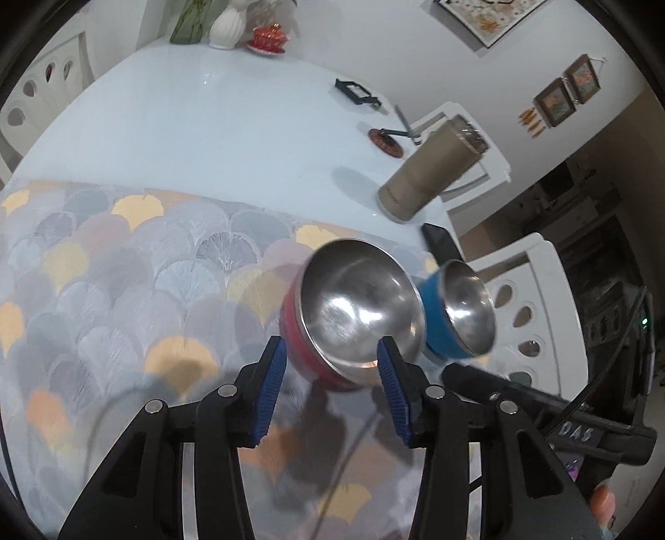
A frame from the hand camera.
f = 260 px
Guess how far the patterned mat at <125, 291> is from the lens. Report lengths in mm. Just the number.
156
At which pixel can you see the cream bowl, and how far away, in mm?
No cream bowl in this image
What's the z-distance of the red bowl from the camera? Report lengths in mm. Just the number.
225
